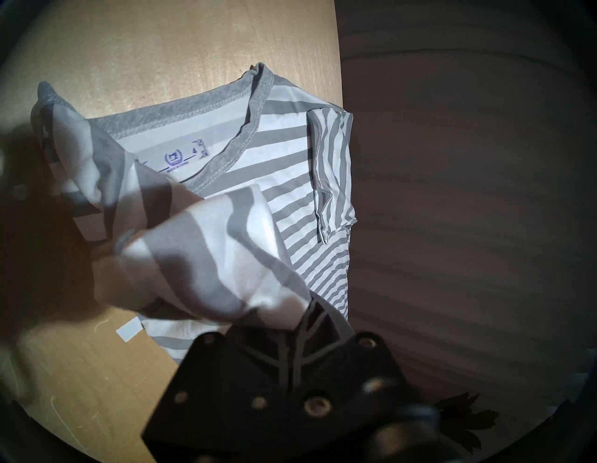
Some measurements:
Q1. Do you think the grey neckband near [219, 93] or the spot at [289, 39] is closer to the camera?
[a] the grey neckband near [219, 93]
[b] the spot at [289, 39]
A1. a

Q2. From the camera, how far is the neck label near [181, 158]?
[a] 8 cm
[b] 16 cm
[c] 34 cm
[d] 72 cm
A2. b

Q3. Which one is less deep in the scene, the spot at [126, 108] or the spot at [424, 53]?
[a] the spot at [424, 53]
[b] the spot at [126, 108]
A3. b

Q4. Guess how far the spot at [97, 366] is from the lens.
[a] 29 cm
[b] 6 cm
[c] 13 cm
A4. c

Q5. Find the depth of the spot at [129, 104].
[a] 22 cm
[b] 13 cm
[c] 7 cm
A5. b

Q6. So how far away from us is the spot at [350, 85] in this picture?
[a] 80 cm
[b] 153 cm
A6. a

Q7. Judge whether the spot at [256, 169] lies more than 49 cm away from the camera.
[a] No
[b] Yes
A7. a

Q8. What is the direct line distance between the spot at [129, 104] and the spot at [289, 39]?
[a] 30 cm
[b] 19 cm
A8. b

